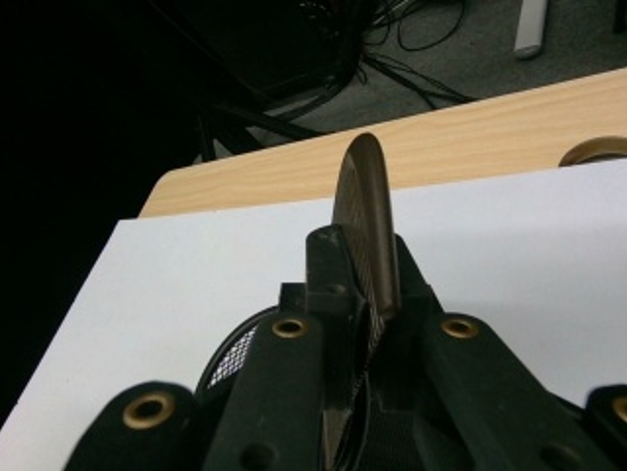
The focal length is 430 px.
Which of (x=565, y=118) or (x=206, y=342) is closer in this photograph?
(x=565, y=118)

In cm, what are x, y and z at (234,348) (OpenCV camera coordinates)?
(-3.8, 5.5, 20.6)

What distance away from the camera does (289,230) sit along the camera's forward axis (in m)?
0.374

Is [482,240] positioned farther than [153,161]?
No

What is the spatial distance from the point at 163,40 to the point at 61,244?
0.685m

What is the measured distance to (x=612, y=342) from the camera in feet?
0.651

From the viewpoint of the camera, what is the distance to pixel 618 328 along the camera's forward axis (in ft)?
0.656

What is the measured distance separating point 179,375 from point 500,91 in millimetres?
1174

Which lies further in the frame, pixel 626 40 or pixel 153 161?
pixel 153 161

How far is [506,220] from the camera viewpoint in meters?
0.261

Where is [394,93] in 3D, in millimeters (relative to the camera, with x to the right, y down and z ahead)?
(279, -489, 1461)

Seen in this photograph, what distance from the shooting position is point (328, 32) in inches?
62.27

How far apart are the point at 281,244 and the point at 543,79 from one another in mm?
1080

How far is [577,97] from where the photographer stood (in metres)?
0.303

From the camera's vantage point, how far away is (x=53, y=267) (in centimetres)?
119.3

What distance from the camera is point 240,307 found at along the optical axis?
0.357m

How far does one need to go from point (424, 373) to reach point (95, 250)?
1.398 meters
